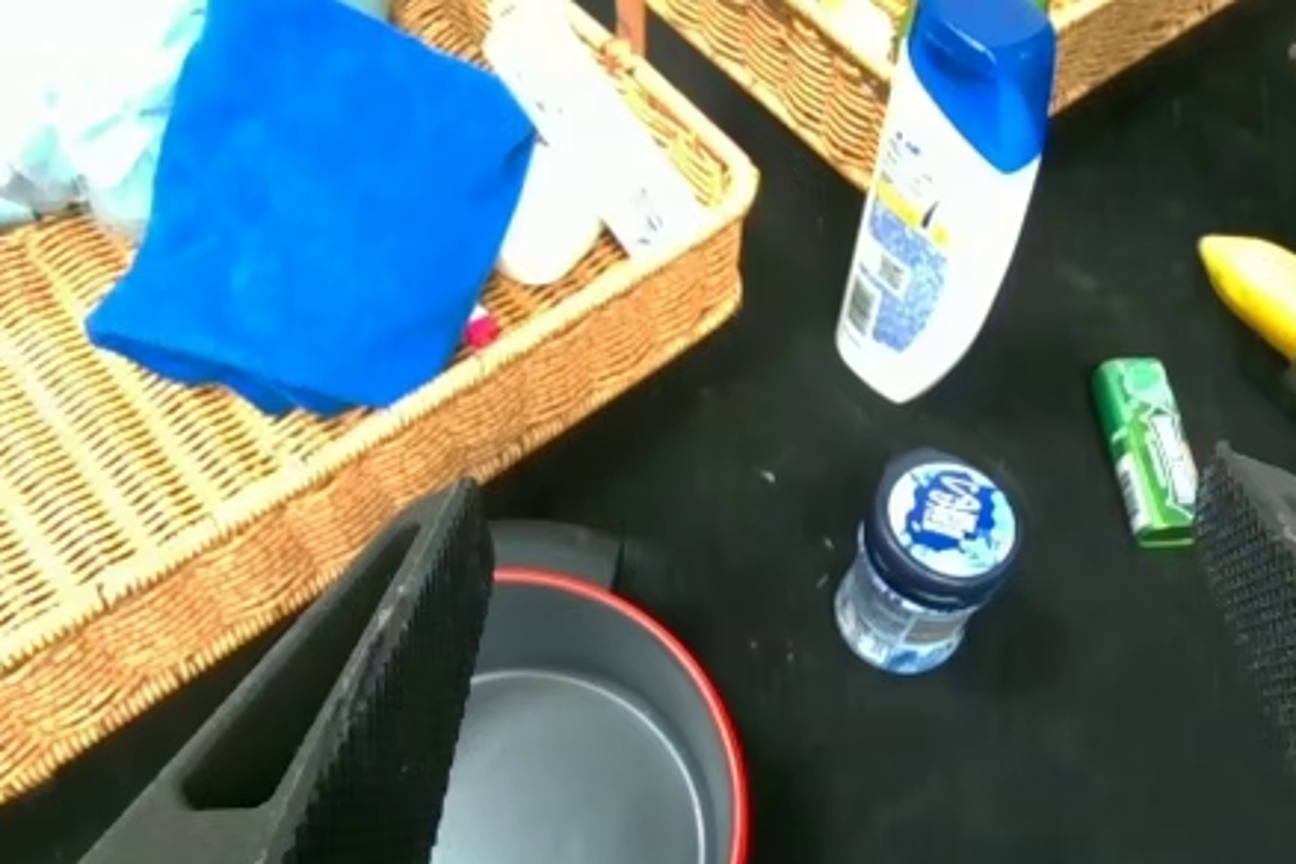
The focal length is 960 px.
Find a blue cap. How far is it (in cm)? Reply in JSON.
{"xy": [951, 57], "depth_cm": 28.2}
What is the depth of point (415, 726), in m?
0.105
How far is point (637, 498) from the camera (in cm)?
37.6
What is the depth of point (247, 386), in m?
0.357
